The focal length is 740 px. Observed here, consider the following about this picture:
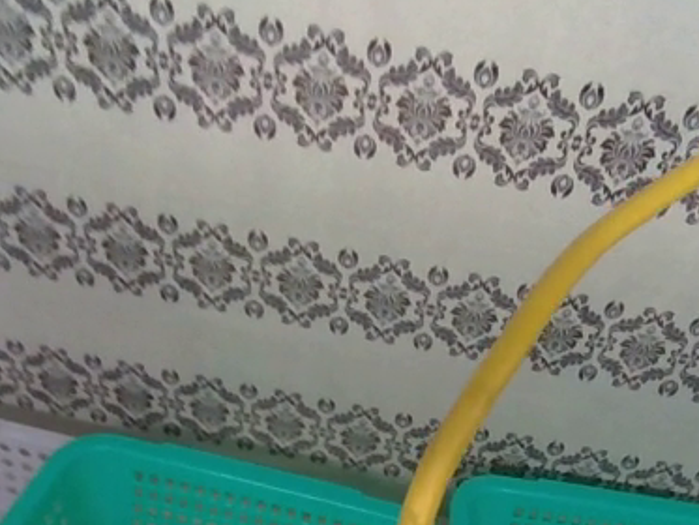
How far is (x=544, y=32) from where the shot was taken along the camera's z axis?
396 mm

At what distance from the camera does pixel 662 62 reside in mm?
394

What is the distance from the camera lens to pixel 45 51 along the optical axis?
444 millimetres

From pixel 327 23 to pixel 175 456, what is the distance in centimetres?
28.7

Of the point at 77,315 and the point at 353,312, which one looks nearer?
the point at 353,312

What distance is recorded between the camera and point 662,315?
1.551ft

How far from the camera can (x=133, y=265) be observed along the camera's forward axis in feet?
1.687

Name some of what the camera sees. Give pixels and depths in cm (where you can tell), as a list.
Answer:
- patterned wall [177, 124]: 45.6 cm
- yellow cable [551, 302]

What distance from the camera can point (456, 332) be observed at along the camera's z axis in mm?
504

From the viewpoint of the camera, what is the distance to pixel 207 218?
486mm

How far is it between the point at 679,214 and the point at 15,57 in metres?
0.399

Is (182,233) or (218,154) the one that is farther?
(182,233)

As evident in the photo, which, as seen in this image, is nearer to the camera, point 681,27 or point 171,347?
point 681,27

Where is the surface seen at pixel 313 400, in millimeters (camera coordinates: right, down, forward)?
(-27, 105, 555)

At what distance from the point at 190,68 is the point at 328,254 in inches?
5.46

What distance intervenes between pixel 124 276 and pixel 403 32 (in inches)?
9.97

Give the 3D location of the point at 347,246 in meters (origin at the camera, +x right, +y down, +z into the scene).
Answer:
(-0.001, -0.009, 0.481)

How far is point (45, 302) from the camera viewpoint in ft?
1.779
